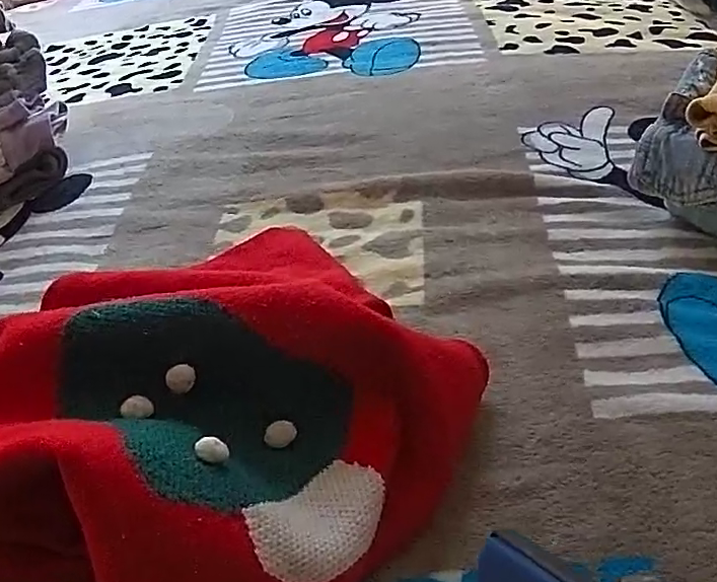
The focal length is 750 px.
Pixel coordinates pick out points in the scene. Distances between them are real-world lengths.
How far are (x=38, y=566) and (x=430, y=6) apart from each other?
80.5 cm

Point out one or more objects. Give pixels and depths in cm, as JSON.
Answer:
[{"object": "grey Mickey Mouse blanket", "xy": [597, 399], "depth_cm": 35.8}]

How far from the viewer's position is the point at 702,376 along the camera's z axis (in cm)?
36.0

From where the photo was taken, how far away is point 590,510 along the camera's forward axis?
1.006 feet

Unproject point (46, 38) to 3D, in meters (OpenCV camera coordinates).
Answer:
(-0.469, -0.404, 1.057)

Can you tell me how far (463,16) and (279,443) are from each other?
68.0cm

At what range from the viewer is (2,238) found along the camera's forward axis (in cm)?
54.6

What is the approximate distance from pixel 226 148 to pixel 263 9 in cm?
45.3

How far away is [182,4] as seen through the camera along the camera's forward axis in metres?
1.066

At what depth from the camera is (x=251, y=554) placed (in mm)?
242

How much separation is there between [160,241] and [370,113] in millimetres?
229

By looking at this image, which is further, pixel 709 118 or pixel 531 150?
pixel 531 150

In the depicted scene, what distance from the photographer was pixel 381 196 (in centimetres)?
53.0

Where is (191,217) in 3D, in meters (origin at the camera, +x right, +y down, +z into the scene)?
(-0.120, -0.054, 0.535)

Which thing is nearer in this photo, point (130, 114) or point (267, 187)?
point (267, 187)

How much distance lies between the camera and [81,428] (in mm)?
247

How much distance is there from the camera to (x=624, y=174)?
0.527 metres

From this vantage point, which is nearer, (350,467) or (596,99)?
(350,467)
